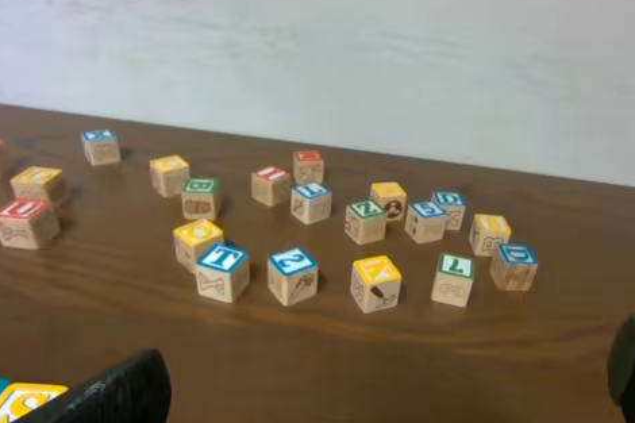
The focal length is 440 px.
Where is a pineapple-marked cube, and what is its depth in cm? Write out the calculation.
Pixel: (199, 235)
Edges: (177, 257), (211, 223)
Size in pixels = sqrt((211 - 177)**2 + (257 - 223)**2) = 48 px
Physical size ~ 3.9 cm
Distance from the camera = focal length * physical size / size in pixels = 440 * 3.9 / 48 = 35.8 cm
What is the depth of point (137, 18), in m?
0.542
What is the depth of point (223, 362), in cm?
28.9
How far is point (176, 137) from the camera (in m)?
0.580
